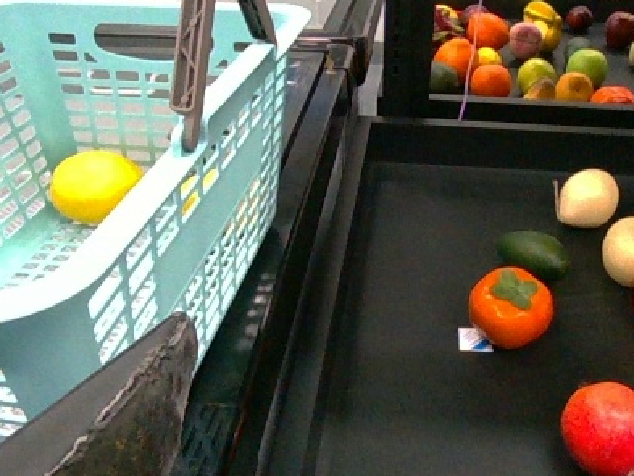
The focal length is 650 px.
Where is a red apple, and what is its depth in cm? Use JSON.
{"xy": [610, 430], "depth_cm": 52.4}
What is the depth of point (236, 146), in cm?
41.3
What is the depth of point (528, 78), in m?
1.236
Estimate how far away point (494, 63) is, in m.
1.226
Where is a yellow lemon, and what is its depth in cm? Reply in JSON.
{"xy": [92, 183], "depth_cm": 52.9}
